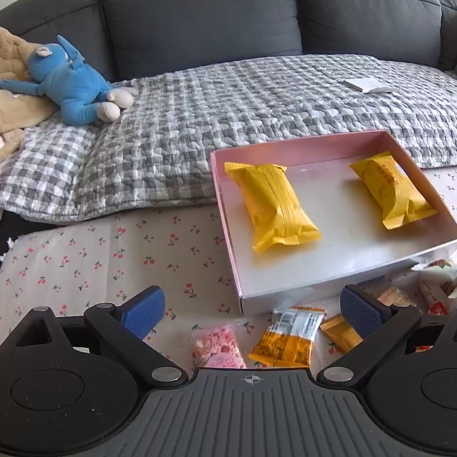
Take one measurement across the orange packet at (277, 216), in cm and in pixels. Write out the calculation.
Real size ≈ 9.4 cm
Edges: (259, 165), (288, 245)
Apparent size = √((288 - 259)² + (245 - 165)²) = 85 px
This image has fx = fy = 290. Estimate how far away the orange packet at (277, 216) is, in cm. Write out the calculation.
Depth = focal length · real size / apparent size = 290 · 9.4 / 85 = 32.1 cm
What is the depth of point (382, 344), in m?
0.07
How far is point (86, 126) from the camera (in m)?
0.53
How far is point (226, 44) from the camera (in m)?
0.70
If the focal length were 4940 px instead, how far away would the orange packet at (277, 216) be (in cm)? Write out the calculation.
Depth = focal length · real size / apparent size = 4940 · 9.4 / 85 = 546.3 cm
